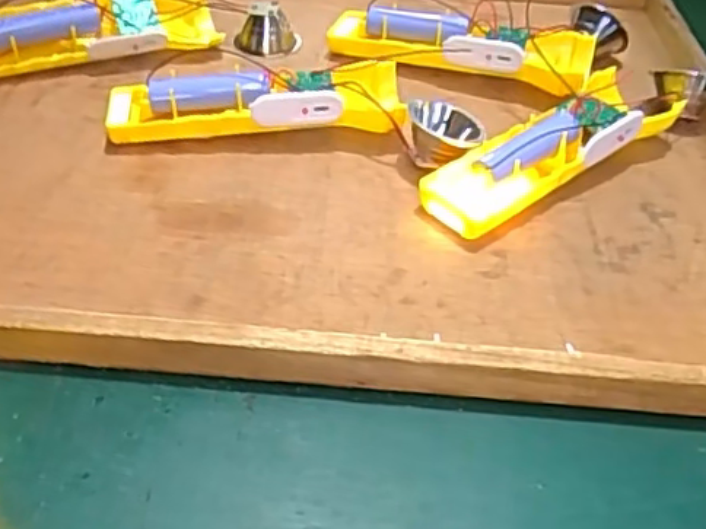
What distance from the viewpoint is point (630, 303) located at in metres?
0.38

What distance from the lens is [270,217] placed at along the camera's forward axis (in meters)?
0.41

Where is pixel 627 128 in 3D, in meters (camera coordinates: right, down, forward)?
(0.144, -0.071, 0.436)

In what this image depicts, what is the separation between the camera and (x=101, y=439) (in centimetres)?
30.7

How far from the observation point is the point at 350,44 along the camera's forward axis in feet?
1.72

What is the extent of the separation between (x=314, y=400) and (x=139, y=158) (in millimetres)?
183

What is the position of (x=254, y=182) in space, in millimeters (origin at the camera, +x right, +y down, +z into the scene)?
(-52, -43, 426)

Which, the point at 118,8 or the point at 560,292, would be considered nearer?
the point at 560,292

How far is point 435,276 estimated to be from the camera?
1.256 feet

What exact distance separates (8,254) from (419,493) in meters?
0.22

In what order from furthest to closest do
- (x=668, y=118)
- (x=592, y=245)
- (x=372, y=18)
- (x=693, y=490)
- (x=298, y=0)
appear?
1. (x=298, y=0)
2. (x=372, y=18)
3. (x=668, y=118)
4. (x=592, y=245)
5. (x=693, y=490)

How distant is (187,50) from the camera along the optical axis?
1.735ft

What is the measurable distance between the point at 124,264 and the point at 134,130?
95mm

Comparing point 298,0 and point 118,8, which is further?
point 298,0

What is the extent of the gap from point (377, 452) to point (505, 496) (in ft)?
0.16

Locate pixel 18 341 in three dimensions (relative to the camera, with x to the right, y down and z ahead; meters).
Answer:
(-0.135, 0.031, 0.324)

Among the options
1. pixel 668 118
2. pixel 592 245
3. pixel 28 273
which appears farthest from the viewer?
pixel 668 118

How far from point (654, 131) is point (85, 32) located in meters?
0.34

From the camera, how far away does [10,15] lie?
18.76 inches

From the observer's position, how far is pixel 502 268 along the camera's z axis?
1.274ft

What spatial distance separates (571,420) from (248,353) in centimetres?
13.1

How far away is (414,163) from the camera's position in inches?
17.54

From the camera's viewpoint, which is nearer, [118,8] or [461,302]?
[461,302]
